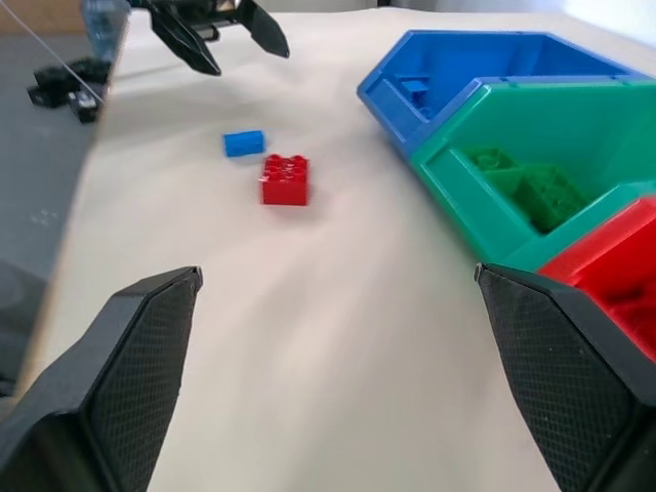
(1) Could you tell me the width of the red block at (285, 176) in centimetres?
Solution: 3.1cm.
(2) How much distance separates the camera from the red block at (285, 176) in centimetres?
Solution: 26.7cm.
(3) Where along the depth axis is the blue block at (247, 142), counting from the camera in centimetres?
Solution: 31.1cm.
